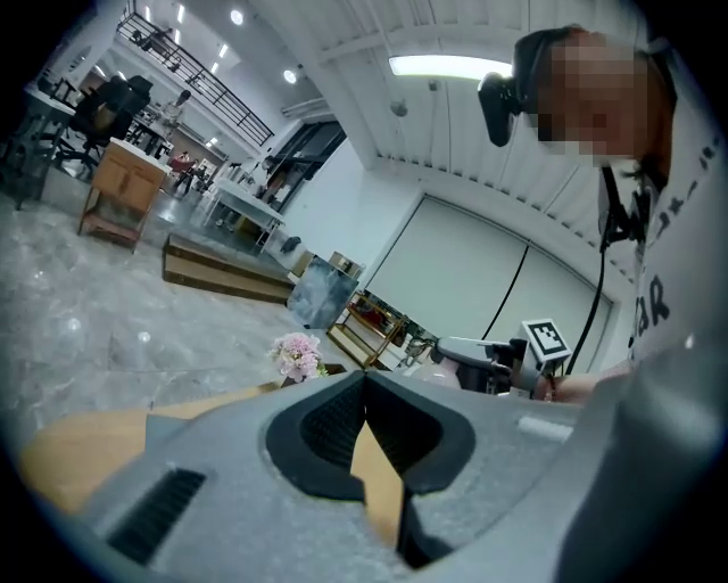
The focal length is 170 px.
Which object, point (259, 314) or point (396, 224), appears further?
point (396, 224)

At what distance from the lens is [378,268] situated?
2591 mm

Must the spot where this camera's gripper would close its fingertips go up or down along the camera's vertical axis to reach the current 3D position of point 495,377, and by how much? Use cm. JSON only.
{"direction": "down", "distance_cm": 6.7}

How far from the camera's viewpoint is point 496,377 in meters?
0.176

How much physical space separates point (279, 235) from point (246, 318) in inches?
86.41

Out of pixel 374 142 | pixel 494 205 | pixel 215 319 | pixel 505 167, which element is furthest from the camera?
pixel 374 142

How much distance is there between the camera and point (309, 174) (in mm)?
4107

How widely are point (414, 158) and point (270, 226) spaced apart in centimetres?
282.5

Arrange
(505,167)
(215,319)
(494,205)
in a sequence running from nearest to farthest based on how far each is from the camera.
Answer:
(215,319)
(505,167)
(494,205)

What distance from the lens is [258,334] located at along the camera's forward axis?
1306 mm

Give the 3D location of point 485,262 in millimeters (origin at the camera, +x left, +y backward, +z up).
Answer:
(-1660, -2061, 309)

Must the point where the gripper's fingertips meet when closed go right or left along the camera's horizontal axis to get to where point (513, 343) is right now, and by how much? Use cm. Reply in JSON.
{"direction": "right", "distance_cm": 18.3}

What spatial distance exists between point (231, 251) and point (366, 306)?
1.954 m

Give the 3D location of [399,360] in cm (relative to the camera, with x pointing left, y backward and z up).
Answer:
(-44.6, -200.0, -93.2)

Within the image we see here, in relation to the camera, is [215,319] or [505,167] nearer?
[215,319]

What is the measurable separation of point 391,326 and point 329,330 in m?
0.834

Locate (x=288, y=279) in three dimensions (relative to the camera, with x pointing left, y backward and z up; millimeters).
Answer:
(1209, -2632, 88)

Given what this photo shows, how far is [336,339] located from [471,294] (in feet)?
6.045

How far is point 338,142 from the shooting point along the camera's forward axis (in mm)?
4070

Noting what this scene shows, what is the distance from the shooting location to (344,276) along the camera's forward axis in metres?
2.003

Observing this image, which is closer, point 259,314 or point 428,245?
point 259,314

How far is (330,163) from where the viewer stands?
11.021 ft

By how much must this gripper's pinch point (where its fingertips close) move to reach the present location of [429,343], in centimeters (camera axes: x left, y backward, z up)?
(-79.2, -185.2, -65.8)

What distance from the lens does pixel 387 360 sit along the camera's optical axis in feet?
6.726

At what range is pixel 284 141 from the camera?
510.4 centimetres

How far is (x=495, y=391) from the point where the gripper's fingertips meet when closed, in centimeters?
20.4

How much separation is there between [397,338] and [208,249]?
98.26 inches
